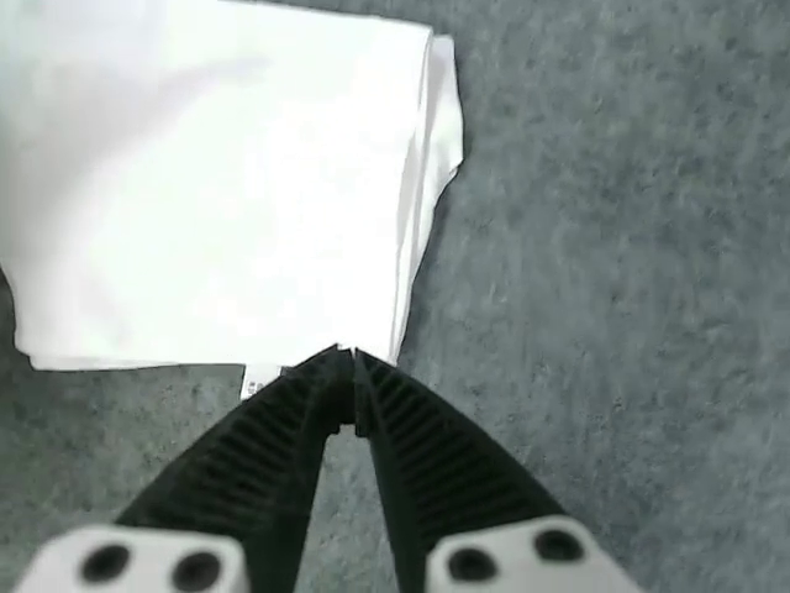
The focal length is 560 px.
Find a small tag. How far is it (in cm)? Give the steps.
Position in the image: (256, 373)
Edges: (240, 387), (271, 364)
Size in the image = sqrt((271 - 240)^2 + (387 - 364)^2) = 39 px
Physical size ≈ 1.7 cm
Depth = focal length * physical size / size in the image = 560 * 1.7 / 39 = 24.4 cm
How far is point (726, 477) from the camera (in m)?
0.272
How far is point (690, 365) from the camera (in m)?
0.261
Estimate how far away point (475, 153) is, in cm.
24.0
